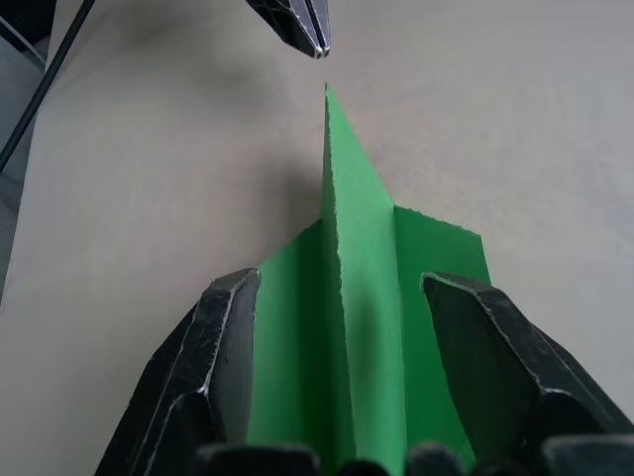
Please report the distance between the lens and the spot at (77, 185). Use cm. 20.1 cm
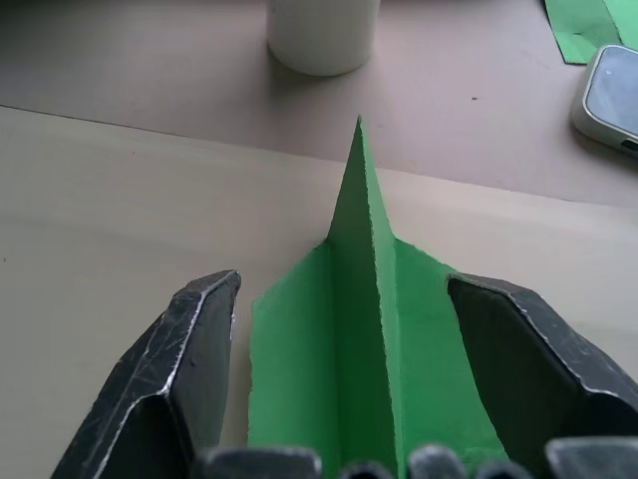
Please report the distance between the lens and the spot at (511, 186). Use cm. 19.4 cm
